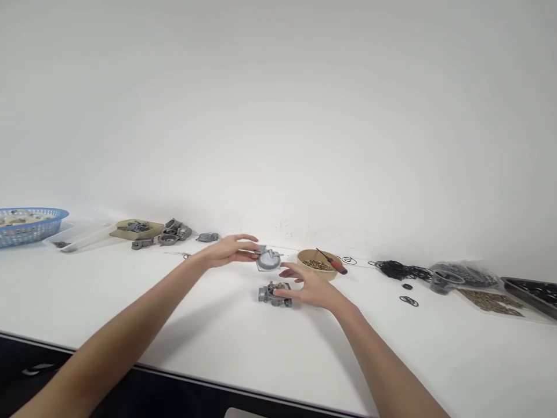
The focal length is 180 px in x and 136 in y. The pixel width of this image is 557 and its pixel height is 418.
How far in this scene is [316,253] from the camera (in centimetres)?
65.8

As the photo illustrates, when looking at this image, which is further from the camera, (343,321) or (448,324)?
(448,324)

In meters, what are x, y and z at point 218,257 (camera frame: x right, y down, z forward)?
(-0.124, 0.135, 0.368)

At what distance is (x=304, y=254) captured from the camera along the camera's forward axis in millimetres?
654

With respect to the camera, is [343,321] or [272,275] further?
[272,275]

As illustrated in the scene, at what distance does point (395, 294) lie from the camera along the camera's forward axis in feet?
1.703

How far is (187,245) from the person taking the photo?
67.4 centimetres

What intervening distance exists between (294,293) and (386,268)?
16.94 inches

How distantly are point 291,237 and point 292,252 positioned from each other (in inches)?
3.02

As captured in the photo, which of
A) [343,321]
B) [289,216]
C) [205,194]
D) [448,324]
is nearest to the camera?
[343,321]

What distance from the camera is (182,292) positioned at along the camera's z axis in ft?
1.031

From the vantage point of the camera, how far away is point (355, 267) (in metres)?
0.650

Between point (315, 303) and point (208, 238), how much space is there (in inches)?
20.85

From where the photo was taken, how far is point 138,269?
1.856 feet

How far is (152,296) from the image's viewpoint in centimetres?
28.0

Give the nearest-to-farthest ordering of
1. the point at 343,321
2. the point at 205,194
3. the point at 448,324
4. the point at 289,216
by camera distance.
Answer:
the point at 343,321
the point at 448,324
the point at 289,216
the point at 205,194

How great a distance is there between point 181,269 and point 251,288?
0.751ft

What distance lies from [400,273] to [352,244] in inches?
7.23

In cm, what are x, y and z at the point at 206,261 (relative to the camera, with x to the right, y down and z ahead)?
(-14.2, 13.9, 35.1)

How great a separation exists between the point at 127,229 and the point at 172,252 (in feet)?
0.725

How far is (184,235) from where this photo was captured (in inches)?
28.13

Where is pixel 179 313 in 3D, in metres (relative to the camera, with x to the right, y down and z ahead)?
(-0.211, 0.297, 0.372)
